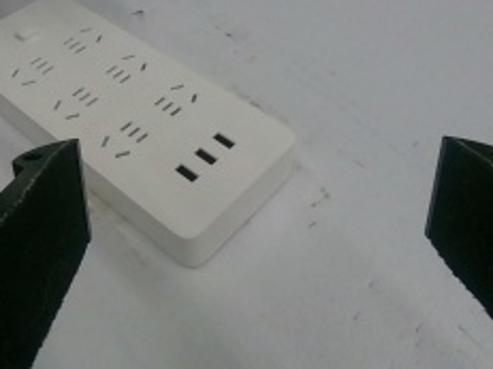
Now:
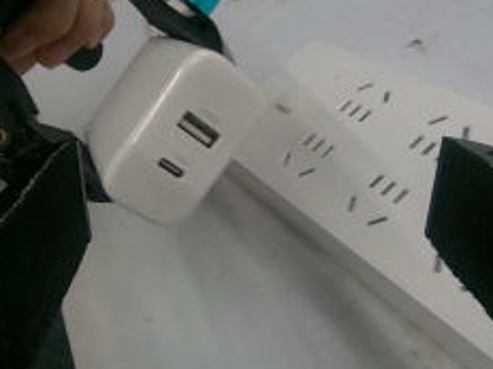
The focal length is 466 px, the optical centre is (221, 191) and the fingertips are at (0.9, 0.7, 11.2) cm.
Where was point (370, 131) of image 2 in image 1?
[83, 60]
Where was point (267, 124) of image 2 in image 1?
[5, 48]
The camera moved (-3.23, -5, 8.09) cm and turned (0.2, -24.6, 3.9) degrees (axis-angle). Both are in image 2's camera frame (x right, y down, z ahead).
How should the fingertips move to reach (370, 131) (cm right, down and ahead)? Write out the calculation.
In image 1: (83, 60)
Lens distortion: small
Corrected for the turn = (83, 60) rotated by (-0.2, 24.6, -3.9) degrees = (279, 69)
Shift in x = 279 - 370 = -91 px
Pixels from centre = 279 - 221 = 58 px
Depth = (focal length * move right - pixels from centre * move ahead) / shift = (466 * (-3.23) - 58 * 8.09) / (-91) = (-1505.18 - 469.22) / (-91) = -1974.4 / (-91) = 21.7 cm
Right of the camera = (x - centre x) * depth / focal length = (370 - 221) * 21.7 / 466 = 6.9 cm
Down from the camera = (y - centre y) * depth / focal length = (131 - 191) * 21.7 / 466 = -2.8 cm
Offset = (right, down, depth) - fingertips = (6.9, -2.8, 21.7) - (0.9, 0.7, 11.2) = (6.0, -3.5, 10.5) cm
Between the fingers? no
